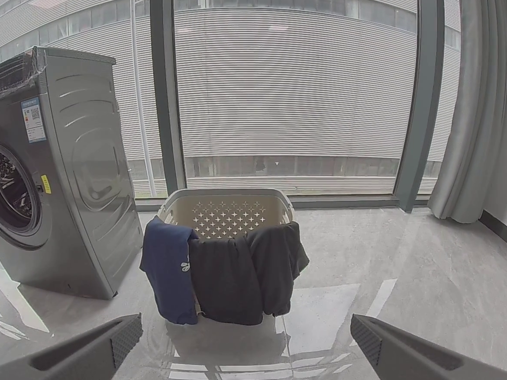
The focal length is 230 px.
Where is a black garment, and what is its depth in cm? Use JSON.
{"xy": [244, 277], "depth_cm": 56.0}
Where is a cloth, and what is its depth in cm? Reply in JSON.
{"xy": [166, 263], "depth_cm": 53.8}
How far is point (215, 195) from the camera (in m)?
0.769
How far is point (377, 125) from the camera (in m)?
1.216
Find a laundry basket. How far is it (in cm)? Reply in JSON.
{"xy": [215, 212], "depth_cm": 79.4}
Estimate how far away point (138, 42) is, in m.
0.960
